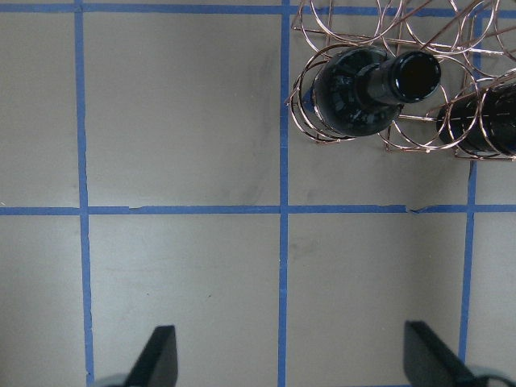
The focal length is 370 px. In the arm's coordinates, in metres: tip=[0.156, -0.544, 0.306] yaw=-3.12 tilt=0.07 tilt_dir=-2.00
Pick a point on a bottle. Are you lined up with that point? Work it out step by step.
Bottle: pixel (360, 90)
Spot straight below the gripper: (263, 233)
Gap right in the picture ≈ 0.065 m
Gap up in the picture ≈ 0.128 m
Picture right, in the arm's axes = (cos(yaw), sin(yaw)) = (cos(-3.12), sin(-3.12)) = (-1.000, -0.022)
Picture up, in the arm's axes = (-sin(yaw), cos(yaw)) = (0.022, -1.000)
Move = gap right · picture right + gap up · picture up = 0.065 · (-1.000, -0.022) + 0.128 · (0.022, -1.000) = (-0.062, -0.129) m
Goal = tip + move = (0.156, -0.544) + (-0.062, -0.129) = (0.094, -0.673) m
Distance to move = √((-0.062)² + (-0.129)²) = 0.143 m
Lined up (within 0.02 m)? 0.143 ≥ 0.02, so no
